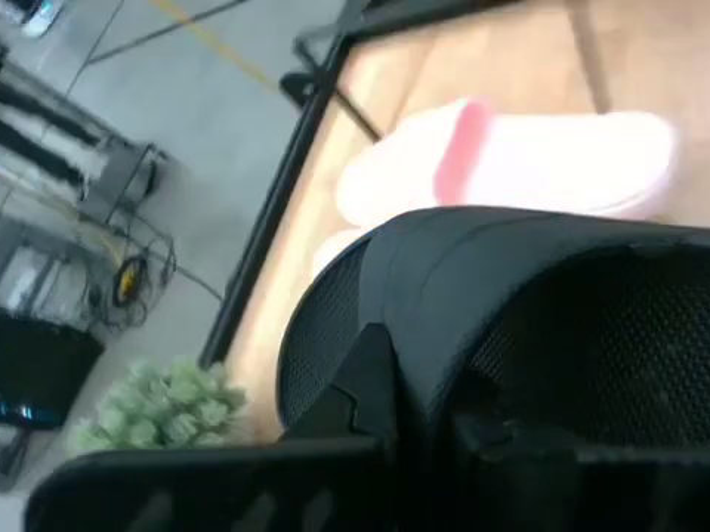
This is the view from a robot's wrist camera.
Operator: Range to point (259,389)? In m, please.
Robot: 0.494 meters
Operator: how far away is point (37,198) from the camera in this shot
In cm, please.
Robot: 241.1 centimeters
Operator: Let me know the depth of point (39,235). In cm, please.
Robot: 247.5 centimeters
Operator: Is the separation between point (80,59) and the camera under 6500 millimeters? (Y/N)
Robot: Y
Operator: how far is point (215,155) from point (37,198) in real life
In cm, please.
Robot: 89.4 centimeters
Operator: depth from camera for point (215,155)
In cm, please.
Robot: 257.4 centimeters
